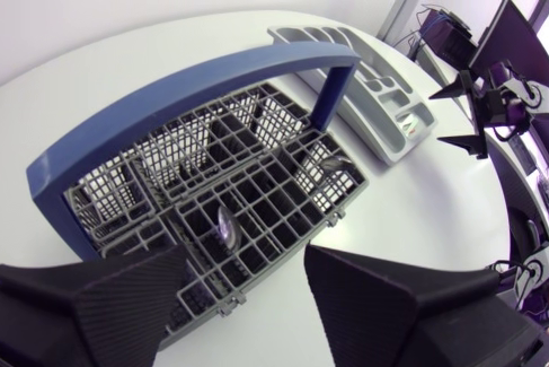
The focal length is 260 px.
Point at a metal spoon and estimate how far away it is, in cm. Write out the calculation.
Location: (223, 229)
Edge pixels: (218, 208), (238, 248)
Size in pixels = √((238 - 218)² + (248 - 208)²) = 45 px
True size ≈ 3.0 cm
Depth = focal length × true size / size in pixels = 260 × 3.0 / 45 = 17.3 cm
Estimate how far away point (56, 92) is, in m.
0.353
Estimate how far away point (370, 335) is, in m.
0.055
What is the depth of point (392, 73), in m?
0.518
